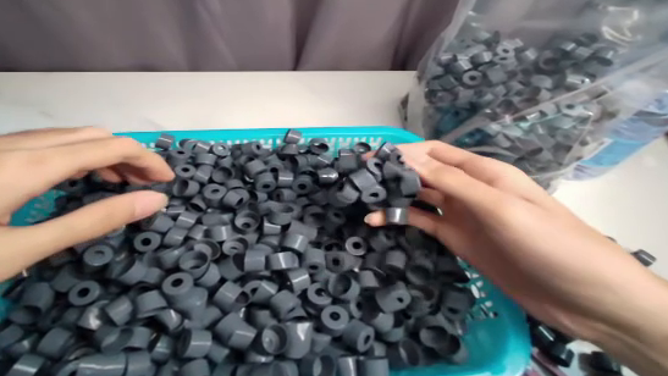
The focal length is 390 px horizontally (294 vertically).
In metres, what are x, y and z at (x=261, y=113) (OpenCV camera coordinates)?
(-0.075, -0.101, 0.390)

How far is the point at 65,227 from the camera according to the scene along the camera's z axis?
158 mm

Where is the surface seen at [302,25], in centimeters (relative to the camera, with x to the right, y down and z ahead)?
(-3.2, -21.9, 36.0)

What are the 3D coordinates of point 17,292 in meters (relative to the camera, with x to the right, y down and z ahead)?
(-0.164, 0.069, 0.224)

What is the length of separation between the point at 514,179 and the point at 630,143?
188 millimetres

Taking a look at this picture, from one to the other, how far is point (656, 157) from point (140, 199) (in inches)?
19.49

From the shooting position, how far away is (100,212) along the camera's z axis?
16.6cm

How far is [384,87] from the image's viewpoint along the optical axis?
0.408 meters

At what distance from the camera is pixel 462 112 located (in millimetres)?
286

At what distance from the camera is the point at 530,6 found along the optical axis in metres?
0.353

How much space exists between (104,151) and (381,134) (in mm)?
199

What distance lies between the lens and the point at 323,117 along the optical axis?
38.9 cm

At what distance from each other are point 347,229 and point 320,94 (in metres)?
0.211

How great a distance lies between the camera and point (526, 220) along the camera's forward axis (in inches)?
7.34

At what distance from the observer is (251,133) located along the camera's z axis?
0.302 m

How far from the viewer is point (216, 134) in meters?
0.294
